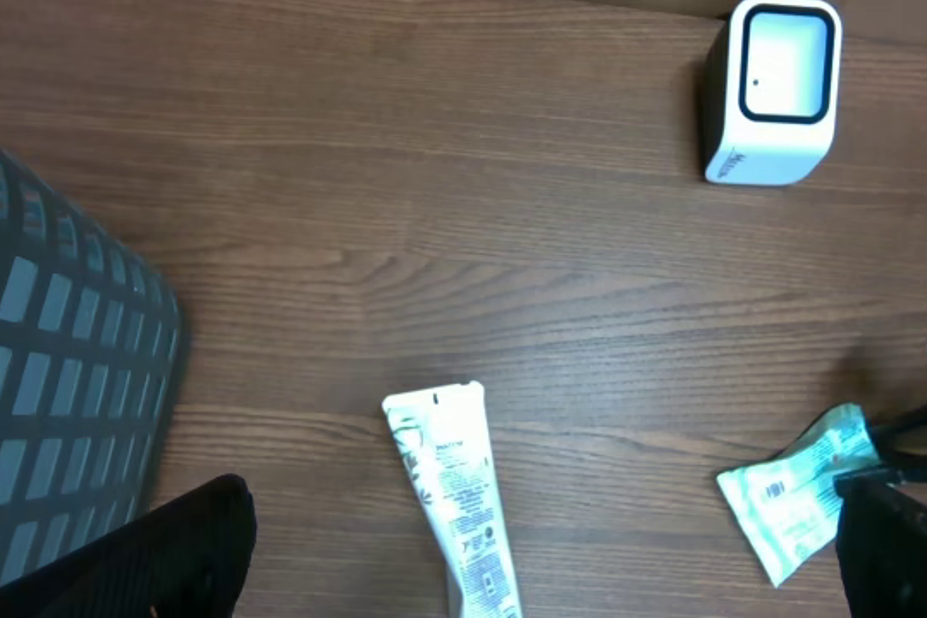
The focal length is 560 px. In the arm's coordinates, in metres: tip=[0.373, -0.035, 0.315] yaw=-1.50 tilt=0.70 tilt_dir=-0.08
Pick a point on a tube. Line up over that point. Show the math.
Tube: at (434, 417)
Spot straight below the gripper: (481, 460)
Gap right in the image ≈ -0.033 m
Gap up in the image ≈ 0.028 m
Image right, in the arm's axes = (cos(yaw), sin(yaw)) = (cos(-1.50), sin(-1.50)) = (0.071, -0.997)
Image up, in the arm's axes = (-sin(yaw), cos(yaw)) = (0.997, 0.071)
Move = gap right × image right + gap up × image up = -0.033 × (0.071, -0.997) + 0.028 × (0.997, 0.071) = (0.026, 0.035) m
Goal = tip + move = (0.373, -0.035) + (0.026, 0.035) = (0.399, 0.000) m
Distance to move = √(0.026² + 0.035²) = 0.044 m
Lined up to begin with (within 0.02 m)? 0.044 ≥ 0.02, so no
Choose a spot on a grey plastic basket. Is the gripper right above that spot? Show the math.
Grey plastic basket: at (85, 341)
Spot straight below the gripper: (481, 460)
Gap right in the image ≈ -0.196 m
Gap up in the image ≈ 0.057 m
Image right, in the arm's axes = (cos(yaw), sin(yaw)) = (cos(-1.50), sin(-1.50)) = (0.071, -0.997)
Image up, in the arm's axes = (-sin(yaw), cos(yaw)) = (0.997, 0.071)
Move = gap right × image right + gap up × image up = -0.196 × (0.071, -0.997) + 0.057 × (0.997, 0.071) = (0.043, 0.199) m
Goal = tip + move = (0.373, -0.035) + (0.043, 0.199) = (0.416, 0.164) m
Distance to move = √(0.043² + 0.199²) = 0.204 m
Lined up (within 0.02 m)? 0.204 ≥ 0.02, so no
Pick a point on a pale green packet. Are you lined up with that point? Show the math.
Pale green packet: at (781, 496)
Spot straight below the gripper: (481, 460)
Gap right in the image ≈ 0.219 m
Gap up in the image ≈ -0.026 m
Image right, in the arm's axes = (cos(yaw), sin(yaw)) = (cos(-1.50), sin(-1.50)) = (0.071, -0.997)
Image up, in the arm's axes = (-sin(yaw), cos(yaw)) = (0.997, 0.071)
Move = gap right × image right + gap up × image up = 0.219 × (0.071, -0.997) + (-0.026) × (0.997, 0.071) = (-0.010, -0.220) m
Goal = tip + move = (0.373, -0.035) + (-0.010, -0.220) = (0.363, -0.255) m
Distance to move = √((-0.010)² + (-0.220)²) = 0.220 m
Lined up (within 0.02 m)? 0.220 ≥ 0.02, so no
